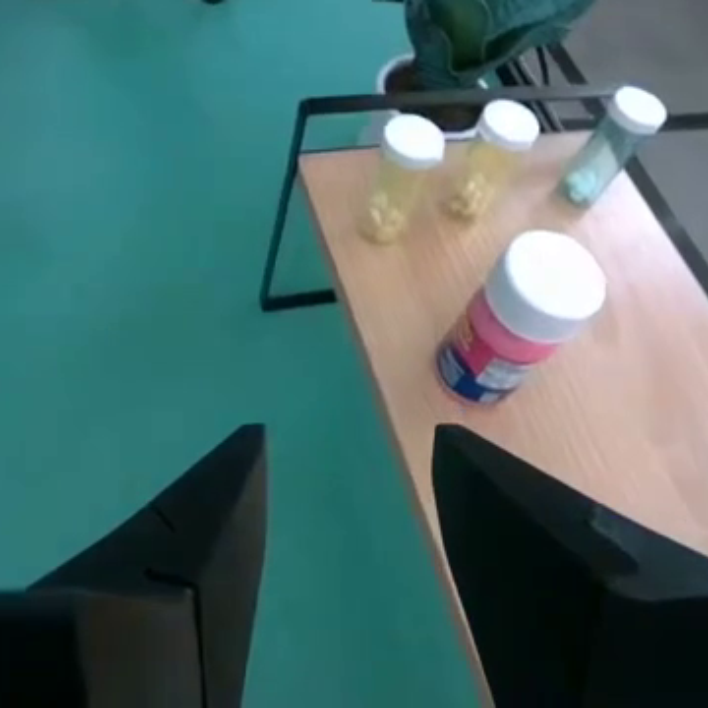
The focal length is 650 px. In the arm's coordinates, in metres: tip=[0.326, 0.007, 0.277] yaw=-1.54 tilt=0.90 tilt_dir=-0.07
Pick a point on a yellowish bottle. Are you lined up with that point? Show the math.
Yellowish bottle: at (508, 134)
Where the gripper would land if lowered vertically: (258, 649)
Offset right in the picture ~ 0.090 m
Offset up in the picture ~ 0.186 m
Picture right, in the arm's axes = (cos(yaw), sin(yaw)) = (cos(-1.54), sin(-1.54)) = (0.031, -1.000)
Picture up, in the arm's axes = (-sin(yaw), cos(yaw)) = (1.000, 0.031)
Move = offset right * picture right + offset up * picture up = 0.090 * (0.031, -1.000) + 0.186 * (1.000, 0.031) = (0.189, -0.084) m
Goal = tip + move = (0.326, 0.007) + (0.189, -0.084) = (0.515, -0.077) m
Length of the move = sqrt(0.189**2 + (-0.084)**2) = 0.207 m
Lined up (within 0.02 m)? 0.207 >= 0.02, so no
